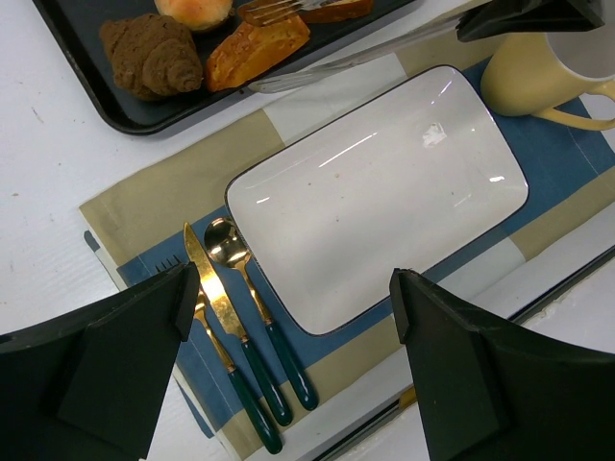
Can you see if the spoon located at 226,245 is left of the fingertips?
yep

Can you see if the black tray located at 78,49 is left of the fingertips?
yep

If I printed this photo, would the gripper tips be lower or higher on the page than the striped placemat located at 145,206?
lower

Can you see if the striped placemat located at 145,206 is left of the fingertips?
yep

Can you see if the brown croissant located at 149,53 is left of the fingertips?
yep

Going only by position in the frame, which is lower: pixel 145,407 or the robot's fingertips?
pixel 145,407

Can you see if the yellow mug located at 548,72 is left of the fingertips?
nope

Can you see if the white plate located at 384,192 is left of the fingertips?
nope

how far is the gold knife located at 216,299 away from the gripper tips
19.7 centimeters

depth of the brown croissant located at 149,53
29.0 centimeters

